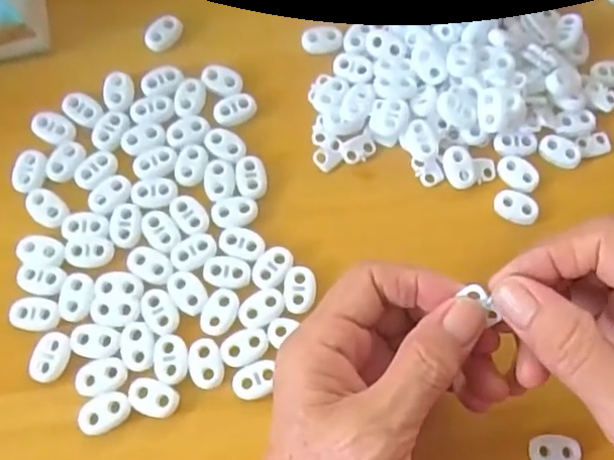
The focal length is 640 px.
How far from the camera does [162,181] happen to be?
32.4cm

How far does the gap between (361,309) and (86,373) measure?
0.439ft

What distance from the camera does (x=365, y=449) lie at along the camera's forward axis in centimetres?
21.7

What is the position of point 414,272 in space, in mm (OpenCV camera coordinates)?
(43, 17, 252)

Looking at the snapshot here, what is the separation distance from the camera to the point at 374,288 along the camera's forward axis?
0.252 metres

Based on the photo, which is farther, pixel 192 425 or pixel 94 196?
pixel 94 196

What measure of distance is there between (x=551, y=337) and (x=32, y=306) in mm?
230

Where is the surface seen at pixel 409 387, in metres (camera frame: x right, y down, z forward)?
(0.036, 0.056, 0.226)

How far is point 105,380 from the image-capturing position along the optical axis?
293 millimetres

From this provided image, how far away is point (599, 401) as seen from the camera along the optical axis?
0.210 metres

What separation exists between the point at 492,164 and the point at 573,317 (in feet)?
0.422

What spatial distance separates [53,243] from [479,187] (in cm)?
21.3

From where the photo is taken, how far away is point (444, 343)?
234 mm

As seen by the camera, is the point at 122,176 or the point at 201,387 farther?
the point at 122,176

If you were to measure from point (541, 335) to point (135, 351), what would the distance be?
0.585 ft

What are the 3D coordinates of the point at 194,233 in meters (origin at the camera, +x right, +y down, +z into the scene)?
(-0.055, 0.002, 0.316)

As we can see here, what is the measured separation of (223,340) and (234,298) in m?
0.020

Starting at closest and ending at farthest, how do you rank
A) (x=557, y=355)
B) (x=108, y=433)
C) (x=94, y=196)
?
(x=557, y=355), (x=108, y=433), (x=94, y=196)

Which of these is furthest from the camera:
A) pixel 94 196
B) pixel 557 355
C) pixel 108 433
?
pixel 94 196

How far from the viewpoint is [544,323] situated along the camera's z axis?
0.729 feet

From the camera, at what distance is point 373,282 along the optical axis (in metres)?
0.252

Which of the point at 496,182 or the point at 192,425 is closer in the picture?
the point at 192,425

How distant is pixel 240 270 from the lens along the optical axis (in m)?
0.310
